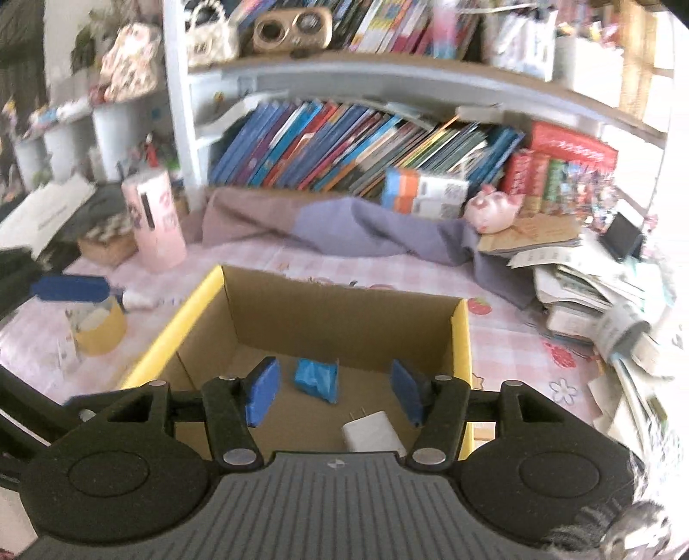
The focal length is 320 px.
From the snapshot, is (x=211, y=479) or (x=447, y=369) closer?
(x=211, y=479)

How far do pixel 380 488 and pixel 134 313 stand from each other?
483 millimetres

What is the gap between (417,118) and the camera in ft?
1.678

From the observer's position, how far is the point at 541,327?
0.393 meters

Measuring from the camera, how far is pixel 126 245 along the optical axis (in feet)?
1.739

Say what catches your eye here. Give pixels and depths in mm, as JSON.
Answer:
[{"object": "yellow tape roll", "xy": [100, 329], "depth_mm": 336}]

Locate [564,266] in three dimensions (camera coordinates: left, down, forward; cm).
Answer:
(-32.3, -2.8, 36.5)

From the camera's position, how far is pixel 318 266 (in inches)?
20.09

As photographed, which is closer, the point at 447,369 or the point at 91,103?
the point at 447,369

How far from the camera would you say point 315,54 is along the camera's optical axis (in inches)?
16.67

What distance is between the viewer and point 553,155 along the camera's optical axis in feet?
1.558

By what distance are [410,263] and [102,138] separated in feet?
3.060

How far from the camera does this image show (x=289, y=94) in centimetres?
71.5

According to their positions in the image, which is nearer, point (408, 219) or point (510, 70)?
point (510, 70)

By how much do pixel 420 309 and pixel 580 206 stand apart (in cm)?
43.2

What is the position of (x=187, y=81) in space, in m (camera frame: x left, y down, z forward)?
(0.292, -0.410, 0.495)

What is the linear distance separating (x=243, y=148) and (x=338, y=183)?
227 millimetres

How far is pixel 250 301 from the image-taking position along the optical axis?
1.062 ft
